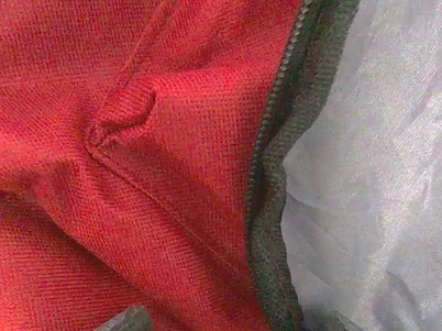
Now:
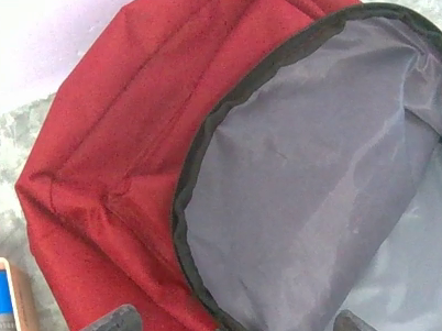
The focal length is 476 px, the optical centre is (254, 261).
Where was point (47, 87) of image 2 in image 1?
out of view
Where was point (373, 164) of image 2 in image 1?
out of view
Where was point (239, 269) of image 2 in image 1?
[415, 297]
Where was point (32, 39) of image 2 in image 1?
out of view
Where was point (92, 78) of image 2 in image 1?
out of view
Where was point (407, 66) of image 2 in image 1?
out of view
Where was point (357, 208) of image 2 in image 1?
out of view
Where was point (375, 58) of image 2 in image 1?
out of view
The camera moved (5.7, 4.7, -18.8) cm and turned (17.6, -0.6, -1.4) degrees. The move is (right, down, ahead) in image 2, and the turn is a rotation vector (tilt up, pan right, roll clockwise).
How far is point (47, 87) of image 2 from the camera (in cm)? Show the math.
In image 1: out of view, so can't triangulate
Depth ~ 39.5 cm
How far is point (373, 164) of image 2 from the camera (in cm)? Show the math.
In image 1: out of view, so can't triangulate
Depth ~ 33.1 cm
